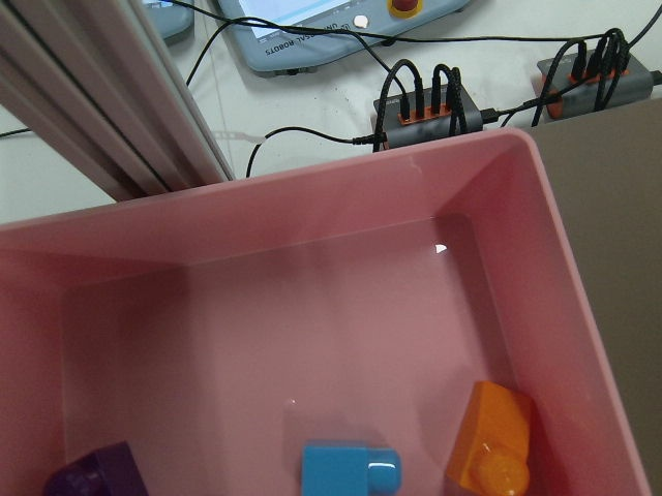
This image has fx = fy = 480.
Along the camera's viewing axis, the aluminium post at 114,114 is 20 centimetres out.
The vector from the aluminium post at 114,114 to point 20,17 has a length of 5 centimetres.
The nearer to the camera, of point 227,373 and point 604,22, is point 227,373.
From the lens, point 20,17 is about 15 centimetres away.
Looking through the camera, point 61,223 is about 25 centimetres away.
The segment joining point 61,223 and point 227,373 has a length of 14 centimetres.
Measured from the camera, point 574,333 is 24 centimetres away.
